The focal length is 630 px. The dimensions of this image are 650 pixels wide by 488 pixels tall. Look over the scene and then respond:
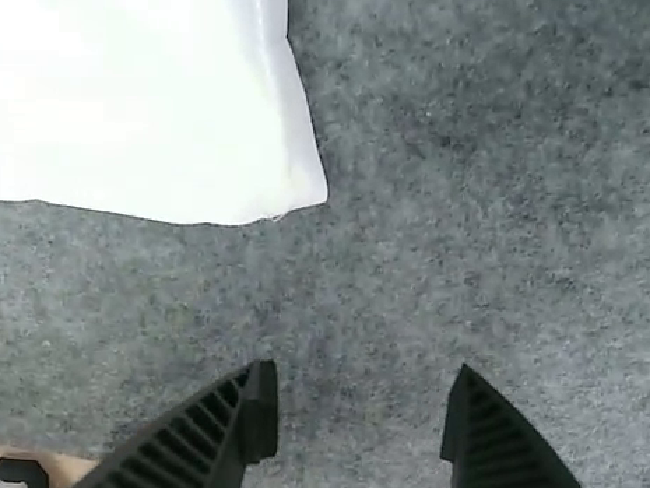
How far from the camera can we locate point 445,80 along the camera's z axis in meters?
0.180

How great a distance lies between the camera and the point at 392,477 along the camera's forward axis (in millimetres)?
221

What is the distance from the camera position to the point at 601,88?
18.1 cm

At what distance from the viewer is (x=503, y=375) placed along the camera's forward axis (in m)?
0.209

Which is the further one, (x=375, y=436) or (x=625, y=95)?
(x=375, y=436)

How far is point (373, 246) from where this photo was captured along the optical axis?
0.194m

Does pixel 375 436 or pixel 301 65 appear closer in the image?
pixel 301 65

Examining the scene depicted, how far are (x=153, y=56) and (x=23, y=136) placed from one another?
45 mm

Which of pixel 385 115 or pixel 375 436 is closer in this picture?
pixel 385 115

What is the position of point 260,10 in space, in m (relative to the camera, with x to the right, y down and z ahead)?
(-0.017, -0.062, 0.173)

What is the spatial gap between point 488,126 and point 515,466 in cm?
11.3

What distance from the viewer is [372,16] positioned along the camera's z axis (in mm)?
174

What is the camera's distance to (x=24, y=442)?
20.9 centimetres

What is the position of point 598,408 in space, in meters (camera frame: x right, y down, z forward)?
(0.093, 0.056, 0.213)

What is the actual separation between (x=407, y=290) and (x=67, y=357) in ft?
0.363

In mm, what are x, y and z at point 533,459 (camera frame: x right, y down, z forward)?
(32, 33, 96)

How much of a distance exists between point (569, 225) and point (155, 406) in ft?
0.472

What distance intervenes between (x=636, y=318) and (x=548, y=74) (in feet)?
0.275

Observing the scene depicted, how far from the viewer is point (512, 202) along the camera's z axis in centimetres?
19.1

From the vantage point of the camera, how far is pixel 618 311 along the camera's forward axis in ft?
0.665

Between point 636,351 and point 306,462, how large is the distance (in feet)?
0.383
